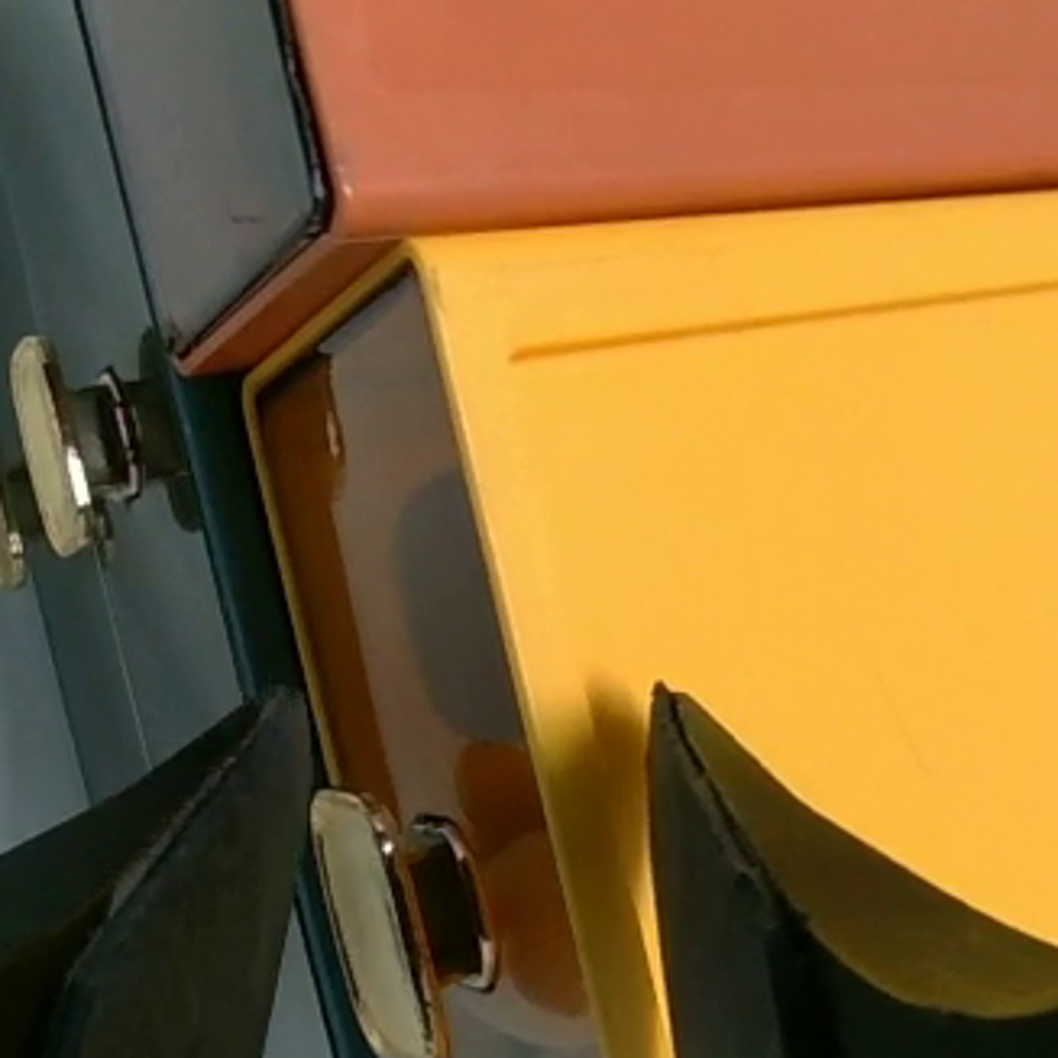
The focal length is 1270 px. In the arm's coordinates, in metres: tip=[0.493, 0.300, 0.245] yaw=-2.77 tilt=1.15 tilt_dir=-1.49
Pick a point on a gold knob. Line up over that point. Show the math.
Gold knob: pixel (402, 884)
Going straight down, the gripper lands at: (474, 723)
Offset right in the image ≈ -0.004 m
Offset up in the image ≈ -0.019 m
Image right, in the arm's axes = (cos(yaw), sin(yaw)) = (cos(-2.77), sin(-2.77)) = (-0.932, -0.363)
Image up, in the arm's axes = (-sin(yaw), cos(yaw)) = (0.363, -0.932)
Move = offset right * image right + offset up * image up = -0.004 * (-0.932, -0.363) + (-0.019) * (0.363, -0.932) = (-0.003, 0.019) m
Goal = tip + move = (0.493, 0.300) + (-0.003, 0.019) = (0.490, 0.319) m
Length of the move = sqrt((-0.003)^2 + 0.019^2) = 0.019 m
Lined up before the move (within 0.02 m)? 0.019 < 0.02, so yes
